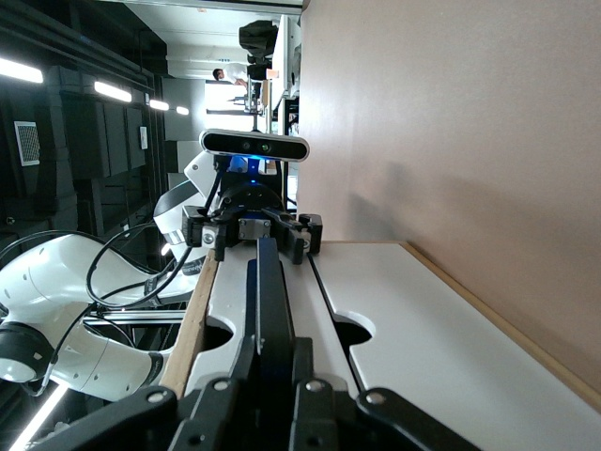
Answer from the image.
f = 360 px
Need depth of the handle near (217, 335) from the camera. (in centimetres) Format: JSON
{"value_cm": 21.5}

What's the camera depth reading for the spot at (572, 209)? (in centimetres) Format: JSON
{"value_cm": 18.2}

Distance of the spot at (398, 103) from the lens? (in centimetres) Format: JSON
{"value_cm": 41.3}

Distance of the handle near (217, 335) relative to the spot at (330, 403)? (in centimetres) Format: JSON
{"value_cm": 12.1}

